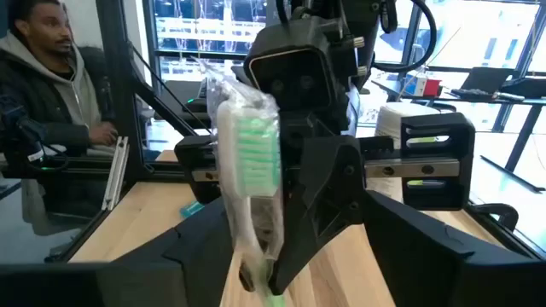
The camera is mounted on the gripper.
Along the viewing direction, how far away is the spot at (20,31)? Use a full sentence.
In camera coordinates, the spot at (20,31) has a depth of 1.079 m.
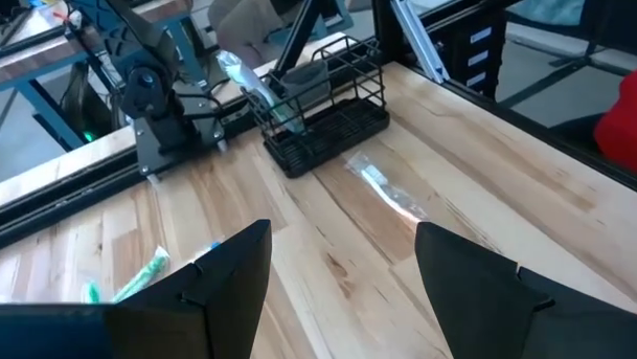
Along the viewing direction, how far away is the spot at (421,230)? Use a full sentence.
In camera coordinates, the spot at (421,230) has a depth of 0.103 m.
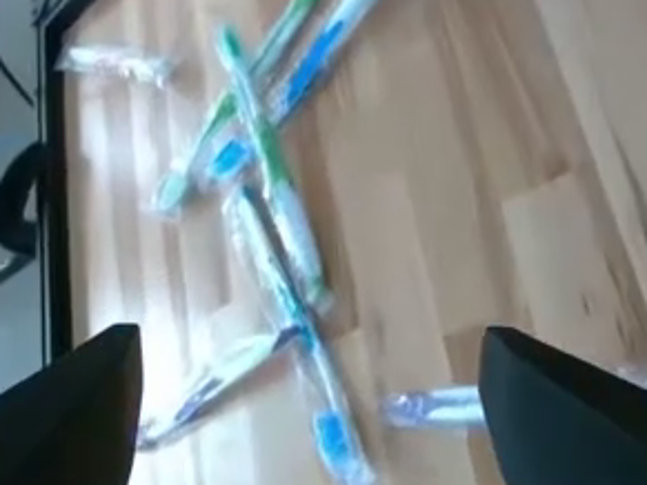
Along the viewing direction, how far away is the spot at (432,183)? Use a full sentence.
In camera coordinates, the spot at (432,183) has a depth of 0.358 m.
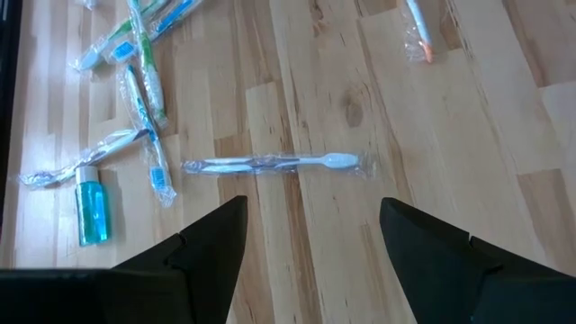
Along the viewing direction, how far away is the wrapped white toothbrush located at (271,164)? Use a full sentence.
In camera coordinates, the wrapped white toothbrush located at (271,164) has a depth of 0.297 m.
